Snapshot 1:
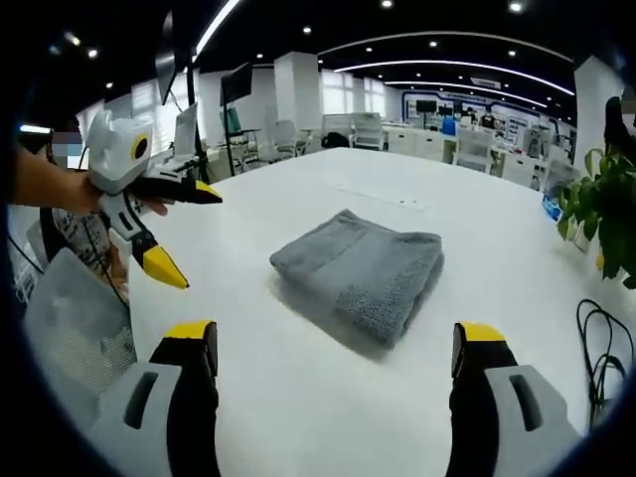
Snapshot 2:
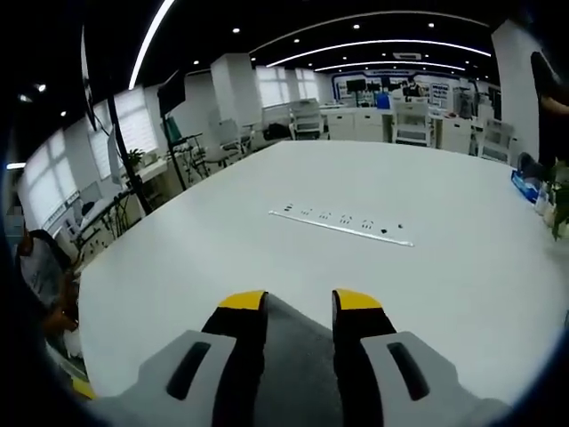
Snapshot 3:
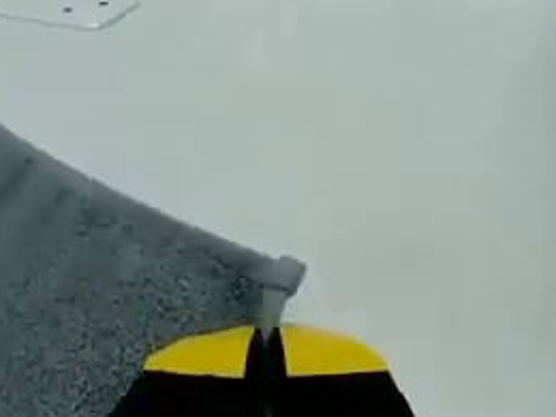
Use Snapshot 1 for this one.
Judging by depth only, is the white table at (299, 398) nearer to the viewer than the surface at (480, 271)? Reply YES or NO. YES.
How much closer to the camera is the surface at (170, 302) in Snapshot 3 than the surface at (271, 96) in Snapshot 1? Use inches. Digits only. 163.9
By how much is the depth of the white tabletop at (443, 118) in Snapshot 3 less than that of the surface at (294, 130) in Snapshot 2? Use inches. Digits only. 96.3
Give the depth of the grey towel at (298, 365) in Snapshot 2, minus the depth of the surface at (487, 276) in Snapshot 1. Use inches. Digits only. -4.3
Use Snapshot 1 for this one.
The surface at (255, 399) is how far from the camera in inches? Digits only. 5.6
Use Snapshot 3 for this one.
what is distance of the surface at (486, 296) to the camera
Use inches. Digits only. 6.1
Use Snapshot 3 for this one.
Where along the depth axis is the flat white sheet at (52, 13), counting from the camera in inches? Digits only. 14.0
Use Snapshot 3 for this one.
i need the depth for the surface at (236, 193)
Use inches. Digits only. 7.8
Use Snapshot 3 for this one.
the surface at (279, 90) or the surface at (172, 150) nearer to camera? surface at (172, 150)
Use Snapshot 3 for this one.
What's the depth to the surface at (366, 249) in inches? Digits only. 6.9
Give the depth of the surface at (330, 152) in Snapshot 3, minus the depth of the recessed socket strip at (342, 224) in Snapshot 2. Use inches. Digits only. -4.7
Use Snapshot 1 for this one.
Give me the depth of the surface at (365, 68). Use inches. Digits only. 188.5
